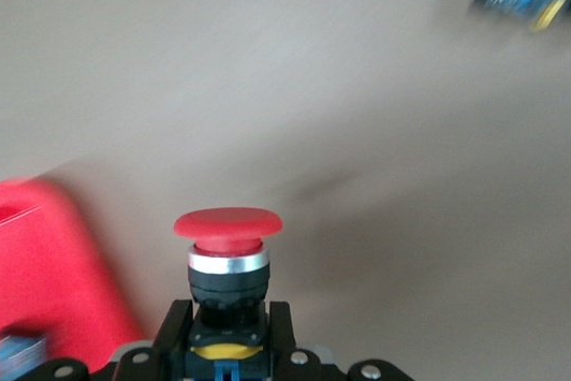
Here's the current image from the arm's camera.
(1) Check the length of the red-capped button. Roughly is fine. Tell me briefly.
Solution: I'd say 33 mm.
(2) Tell me the distance from the viewpoint to the red-capped button. Roughly is fine. Tell me briefly.
Solution: 130 mm from the camera.
